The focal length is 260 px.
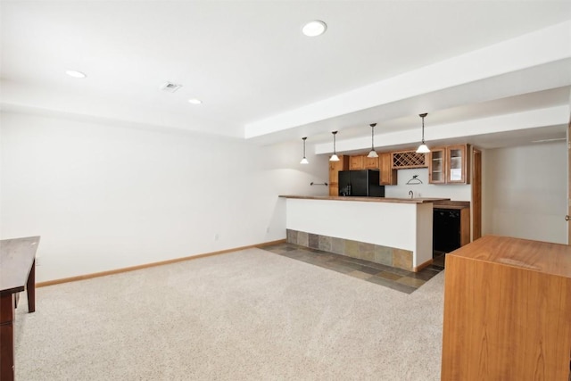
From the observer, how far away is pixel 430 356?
201 cm

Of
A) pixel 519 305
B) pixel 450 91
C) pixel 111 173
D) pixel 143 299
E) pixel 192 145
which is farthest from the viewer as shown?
pixel 192 145

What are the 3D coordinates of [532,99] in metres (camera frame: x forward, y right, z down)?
(3.29, 3.10, -1.14)

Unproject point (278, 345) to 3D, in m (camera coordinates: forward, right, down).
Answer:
(2.16, -0.06, 1.28)

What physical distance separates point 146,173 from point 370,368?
403 cm

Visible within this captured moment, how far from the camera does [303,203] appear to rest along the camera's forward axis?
5.83 meters

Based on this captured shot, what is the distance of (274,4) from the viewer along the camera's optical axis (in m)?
1.68

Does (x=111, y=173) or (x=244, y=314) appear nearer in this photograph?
(x=244, y=314)

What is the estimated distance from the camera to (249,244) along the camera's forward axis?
5.55 meters

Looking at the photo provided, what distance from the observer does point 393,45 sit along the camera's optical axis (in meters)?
2.14

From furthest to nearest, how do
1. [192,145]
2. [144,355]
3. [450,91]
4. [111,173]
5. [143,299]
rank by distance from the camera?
[192,145] > [111,173] > [143,299] > [450,91] > [144,355]

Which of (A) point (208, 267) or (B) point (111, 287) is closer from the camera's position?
(B) point (111, 287)

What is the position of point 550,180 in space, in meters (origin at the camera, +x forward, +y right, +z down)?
(5.22, 5.30, -0.20)

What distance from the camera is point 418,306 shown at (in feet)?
9.29

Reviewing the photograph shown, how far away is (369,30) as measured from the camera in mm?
1948

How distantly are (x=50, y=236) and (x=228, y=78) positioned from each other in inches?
126

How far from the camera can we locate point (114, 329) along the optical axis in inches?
95.5

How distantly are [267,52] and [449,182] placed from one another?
15.4 ft

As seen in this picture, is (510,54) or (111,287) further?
(111,287)

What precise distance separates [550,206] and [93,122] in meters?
8.33

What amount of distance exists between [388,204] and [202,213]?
3304 mm

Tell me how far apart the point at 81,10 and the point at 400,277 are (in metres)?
4.34

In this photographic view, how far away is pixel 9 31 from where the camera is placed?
196 cm
